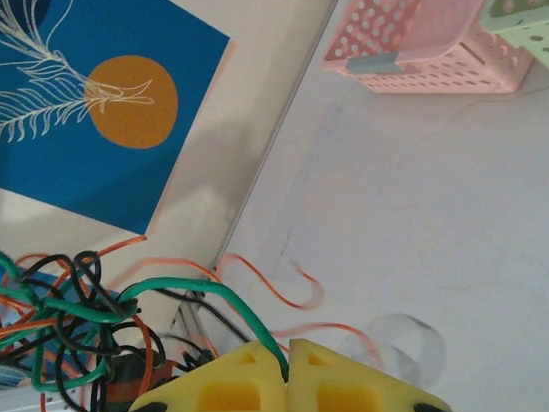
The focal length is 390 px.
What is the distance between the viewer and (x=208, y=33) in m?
0.732

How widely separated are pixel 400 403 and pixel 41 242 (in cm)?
77.1

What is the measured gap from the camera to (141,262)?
776 mm

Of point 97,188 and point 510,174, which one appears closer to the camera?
point 510,174

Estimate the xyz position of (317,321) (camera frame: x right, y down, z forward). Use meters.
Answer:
(0.046, 0.125, 0.418)

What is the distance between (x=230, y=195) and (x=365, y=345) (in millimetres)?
521

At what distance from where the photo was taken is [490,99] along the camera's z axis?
0.329 meters

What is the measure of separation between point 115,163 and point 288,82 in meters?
0.372

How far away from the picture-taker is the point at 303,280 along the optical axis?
0.471 meters

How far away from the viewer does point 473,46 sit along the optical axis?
27.5cm

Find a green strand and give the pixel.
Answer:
[229, 296]

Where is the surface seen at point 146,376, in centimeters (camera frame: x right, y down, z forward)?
(-15.4, 20.5, 46.8)

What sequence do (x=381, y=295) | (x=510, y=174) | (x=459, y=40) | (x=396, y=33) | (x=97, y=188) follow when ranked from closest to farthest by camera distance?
1. (x=459, y=40)
2. (x=510, y=174)
3. (x=381, y=295)
4. (x=396, y=33)
5. (x=97, y=188)

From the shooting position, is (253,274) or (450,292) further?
(253,274)

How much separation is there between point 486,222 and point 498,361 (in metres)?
0.100

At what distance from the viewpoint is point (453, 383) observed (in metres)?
0.264

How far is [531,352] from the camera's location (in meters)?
0.230

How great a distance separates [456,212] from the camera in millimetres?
316
